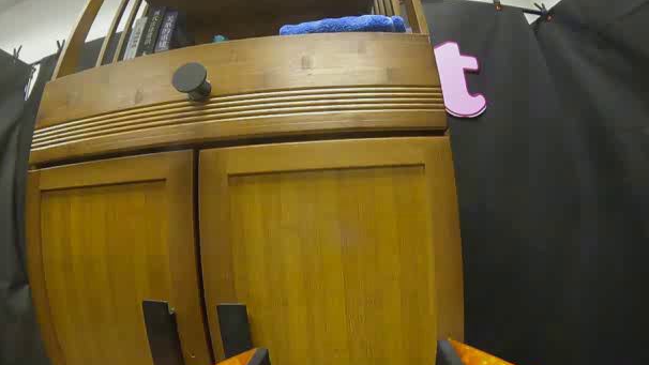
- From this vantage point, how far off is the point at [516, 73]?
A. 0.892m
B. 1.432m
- A.
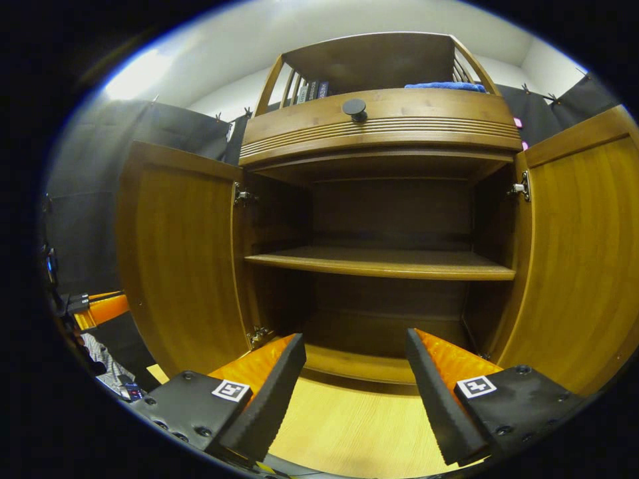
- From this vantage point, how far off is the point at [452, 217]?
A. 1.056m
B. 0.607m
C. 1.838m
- B.
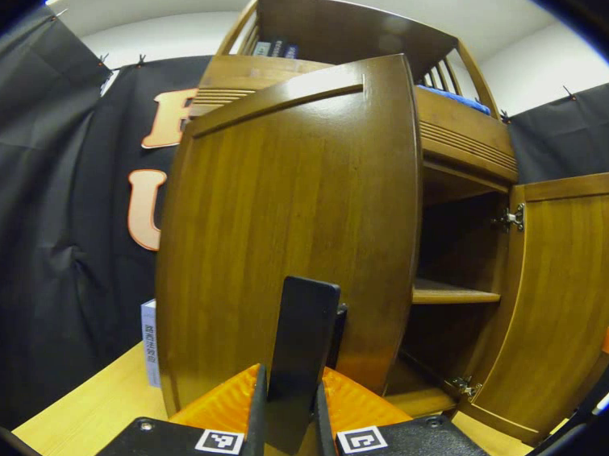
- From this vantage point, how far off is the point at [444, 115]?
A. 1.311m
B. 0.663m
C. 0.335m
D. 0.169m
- C.
